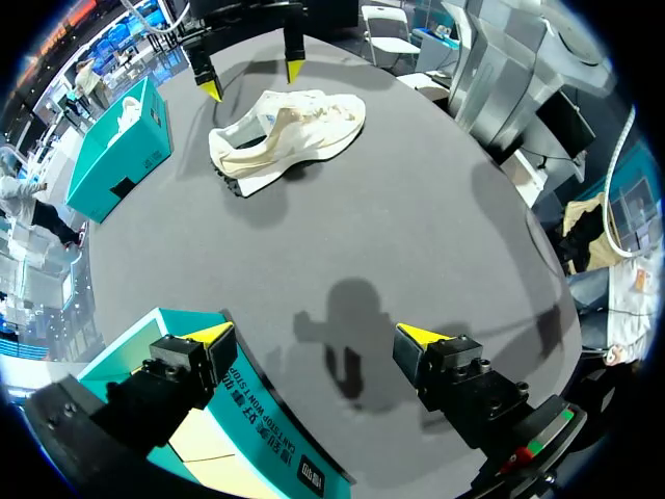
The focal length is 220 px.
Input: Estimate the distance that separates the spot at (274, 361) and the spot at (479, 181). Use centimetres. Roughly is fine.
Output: 48 centimetres
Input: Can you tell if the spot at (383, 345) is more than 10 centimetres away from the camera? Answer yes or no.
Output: yes
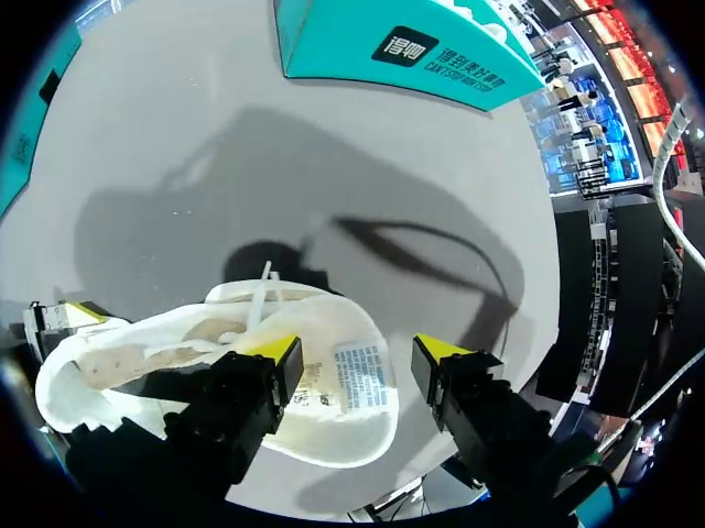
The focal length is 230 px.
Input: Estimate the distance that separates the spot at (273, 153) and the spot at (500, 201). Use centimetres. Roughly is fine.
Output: 34 centimetres
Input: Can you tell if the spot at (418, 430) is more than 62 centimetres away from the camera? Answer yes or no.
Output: no
